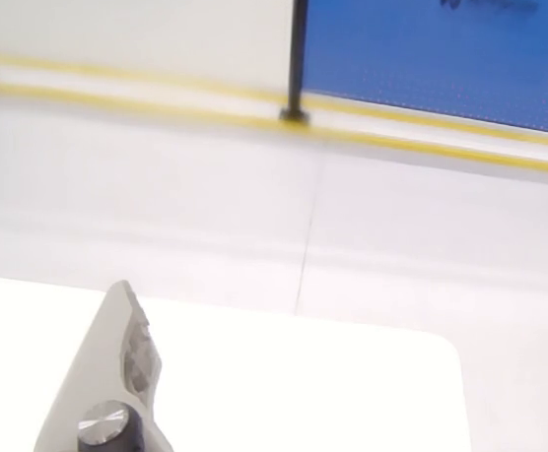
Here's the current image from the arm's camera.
Question: Where along the depth axis is the spot at pixel (508, 242), counting from the camera?
Answer: 155 centimetres

Question: Where along the depth axis is the spot at pixel (47, 280), counting from the camera?
Answer: 144 centimetres

Question: Where along the depth axis is the spot at pixel (485, 290), counting from the camera?
Answer: 138 centimetres

Question: Where along the depth axis is the spot at pixel (231, 120), counting from the camera?
Answer: 215 centimetres

Question: Where along the depth axis is the spot at pixel (506, 321), counting from the camera?
Answer: 128 centimetres

Question: Where along the depth axis is the spot at pixel (420, 140), counting from the camera?
Answer: 207 centimetres

Question: Find the depth of the spot at pixel (210, 42).
Answer: 218 centimetres

Question: Using depth, how far is the spot at pixel (506, 321) from the spot at pixel (210, 42)?
Answer: 167 centimetres

